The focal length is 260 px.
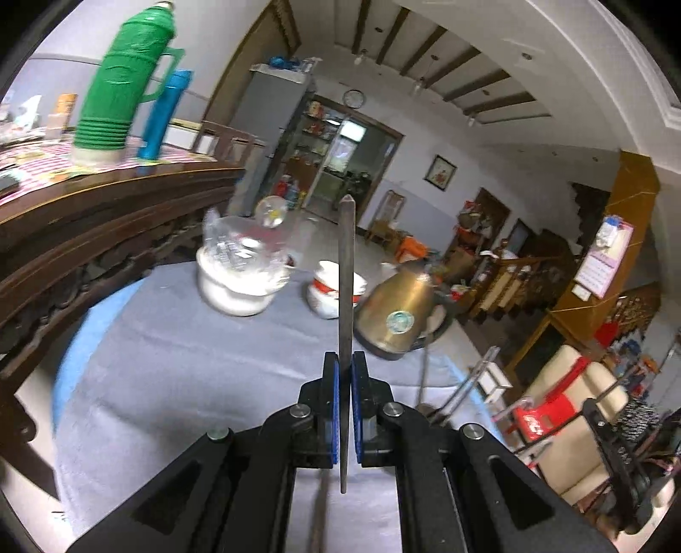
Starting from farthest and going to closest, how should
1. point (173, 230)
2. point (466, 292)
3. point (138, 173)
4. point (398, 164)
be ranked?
1. point (398, 164)
2. point (466, 292)
3. point (173, 230)
4. point (138, 173)

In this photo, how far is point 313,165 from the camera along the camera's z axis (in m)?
4.13

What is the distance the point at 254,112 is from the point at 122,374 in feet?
9.24

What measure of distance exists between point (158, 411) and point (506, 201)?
586.7 cm

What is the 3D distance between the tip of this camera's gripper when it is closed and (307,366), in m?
0.34

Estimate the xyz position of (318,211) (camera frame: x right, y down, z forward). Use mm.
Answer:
(-389, -1502, 4727)

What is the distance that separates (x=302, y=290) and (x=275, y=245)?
24.4cm

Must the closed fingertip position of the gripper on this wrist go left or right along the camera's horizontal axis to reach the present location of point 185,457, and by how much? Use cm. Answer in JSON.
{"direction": "left", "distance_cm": 4.2}

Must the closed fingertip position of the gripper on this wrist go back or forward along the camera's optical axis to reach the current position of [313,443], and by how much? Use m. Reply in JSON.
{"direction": "back", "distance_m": 0.062}

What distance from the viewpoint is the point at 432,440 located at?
6.2 cm

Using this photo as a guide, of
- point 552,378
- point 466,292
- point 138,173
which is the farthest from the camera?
point 466,292

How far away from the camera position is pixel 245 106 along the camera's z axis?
212.0cm

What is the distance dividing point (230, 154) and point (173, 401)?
4.779 ft

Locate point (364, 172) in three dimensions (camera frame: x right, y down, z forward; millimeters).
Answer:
(474, -2210, 4493)

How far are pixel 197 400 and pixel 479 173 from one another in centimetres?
537.4

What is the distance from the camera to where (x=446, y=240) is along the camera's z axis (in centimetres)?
477.0

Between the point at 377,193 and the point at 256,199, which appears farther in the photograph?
the point at 377,193

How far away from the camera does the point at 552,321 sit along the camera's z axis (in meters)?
1.70

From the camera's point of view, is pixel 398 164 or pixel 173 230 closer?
pixel 173 230

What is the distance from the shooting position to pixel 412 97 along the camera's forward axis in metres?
3.41

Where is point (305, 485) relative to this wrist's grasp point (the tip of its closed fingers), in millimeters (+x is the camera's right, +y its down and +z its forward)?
(-41, 200, 122)

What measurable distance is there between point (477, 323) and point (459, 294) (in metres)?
0.48

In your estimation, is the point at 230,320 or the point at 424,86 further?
the point at 424,86

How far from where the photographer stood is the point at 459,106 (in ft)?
9.67

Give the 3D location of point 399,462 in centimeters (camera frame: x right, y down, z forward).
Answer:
(1.7, 4.8, 6.1)

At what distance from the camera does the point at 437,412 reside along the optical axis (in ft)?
1.11

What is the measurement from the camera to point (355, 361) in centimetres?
11.0
